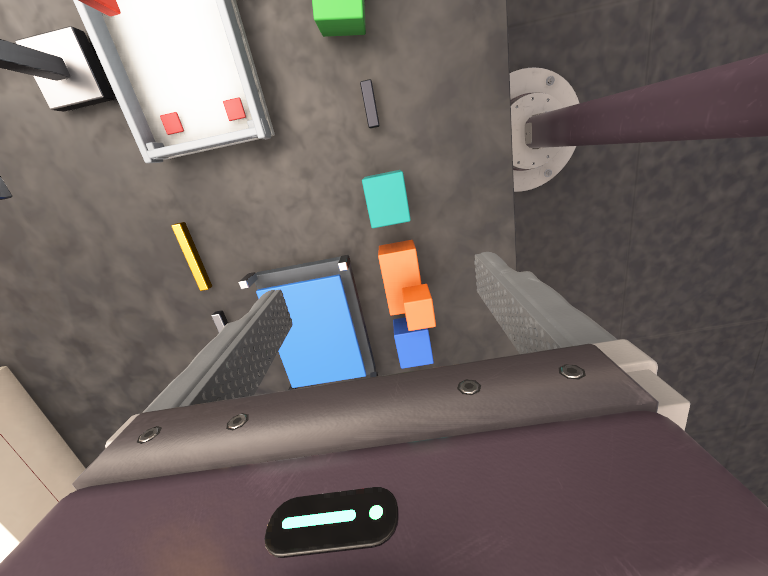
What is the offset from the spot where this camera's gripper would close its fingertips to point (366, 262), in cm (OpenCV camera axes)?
(-2.3, -3.9, 28.6)

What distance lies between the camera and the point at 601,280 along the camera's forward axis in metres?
1.274

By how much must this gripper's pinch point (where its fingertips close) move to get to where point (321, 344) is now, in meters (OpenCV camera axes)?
(-0.090, 0.082, 0.290)

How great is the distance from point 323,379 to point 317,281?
16.4cm

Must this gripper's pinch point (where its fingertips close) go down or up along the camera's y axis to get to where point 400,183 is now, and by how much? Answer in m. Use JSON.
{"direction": "up", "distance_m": 0.126}

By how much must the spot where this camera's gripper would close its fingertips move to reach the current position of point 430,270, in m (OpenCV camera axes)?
(0.071, -0.028, 0.291)

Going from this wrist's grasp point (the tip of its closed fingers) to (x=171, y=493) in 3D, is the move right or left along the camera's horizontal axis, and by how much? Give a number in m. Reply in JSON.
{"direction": "left", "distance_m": 0.034}

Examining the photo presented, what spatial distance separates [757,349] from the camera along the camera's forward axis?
4.575ft

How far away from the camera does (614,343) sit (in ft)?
0.277

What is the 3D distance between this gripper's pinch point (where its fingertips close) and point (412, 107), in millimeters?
309

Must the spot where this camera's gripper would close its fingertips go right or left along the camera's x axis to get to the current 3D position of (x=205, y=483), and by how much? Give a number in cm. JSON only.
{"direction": "left", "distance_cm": 2.8}

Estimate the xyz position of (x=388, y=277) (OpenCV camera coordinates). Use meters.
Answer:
(0.006, -0.014, 0.427)

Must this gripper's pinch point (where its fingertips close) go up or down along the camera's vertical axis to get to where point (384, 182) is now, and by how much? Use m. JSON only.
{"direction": "up", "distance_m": 0.127}

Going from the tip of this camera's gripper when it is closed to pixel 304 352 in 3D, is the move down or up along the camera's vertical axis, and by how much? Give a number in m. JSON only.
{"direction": "down", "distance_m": 0.095}

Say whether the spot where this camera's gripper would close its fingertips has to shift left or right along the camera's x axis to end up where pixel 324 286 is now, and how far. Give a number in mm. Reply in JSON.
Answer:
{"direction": "left", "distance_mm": 79}

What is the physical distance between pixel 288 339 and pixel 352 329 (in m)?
0.096

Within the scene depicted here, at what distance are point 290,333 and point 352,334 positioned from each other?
0.297 feet

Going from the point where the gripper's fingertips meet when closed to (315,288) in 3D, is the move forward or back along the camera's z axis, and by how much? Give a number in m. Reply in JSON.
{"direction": "forward", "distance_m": 0.256}

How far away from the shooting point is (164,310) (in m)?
0.502

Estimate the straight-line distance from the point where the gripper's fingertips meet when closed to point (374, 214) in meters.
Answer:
0.230
